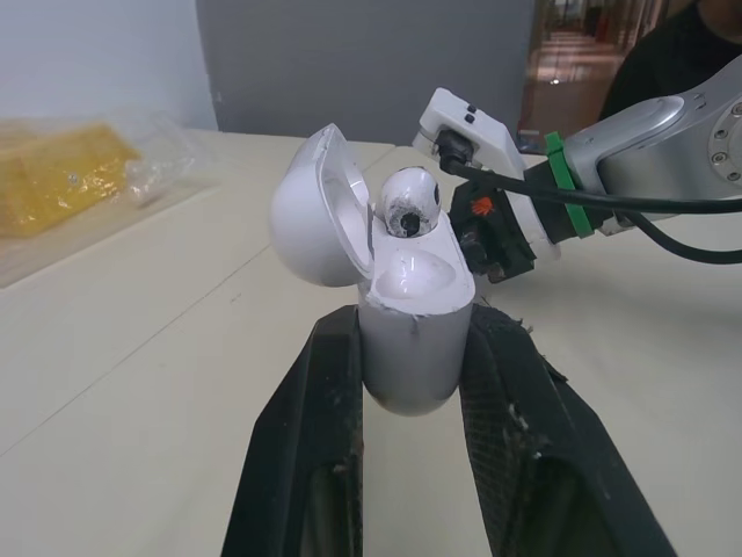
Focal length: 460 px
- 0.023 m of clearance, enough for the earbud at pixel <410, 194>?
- Yes.
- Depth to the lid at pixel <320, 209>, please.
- Close to 7 cm.
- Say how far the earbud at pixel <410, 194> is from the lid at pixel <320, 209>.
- I'd say 2 cm.
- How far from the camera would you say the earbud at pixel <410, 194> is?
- Estimated at 9 cm.
